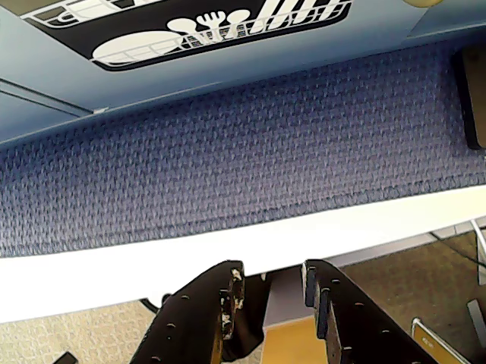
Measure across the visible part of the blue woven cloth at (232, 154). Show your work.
Actual size: about 7.9 cm
Edge pixels: (222, 91), (245, 224)
Apparent size = sqrt((245 - 222)^2 + (224 - 91)^2) = 135 px
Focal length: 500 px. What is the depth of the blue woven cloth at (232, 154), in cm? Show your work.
Depth = focal length * actual size / apparent size = 500 * 7.9 / 135 = 29.3 cm
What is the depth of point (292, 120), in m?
0.288
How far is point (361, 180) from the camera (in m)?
0.290
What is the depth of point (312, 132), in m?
0.288
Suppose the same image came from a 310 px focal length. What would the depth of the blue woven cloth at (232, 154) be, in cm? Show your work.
Depth = focal length * actual size / apparent size = 310 * 7.9 / 135 = 18.1 cm
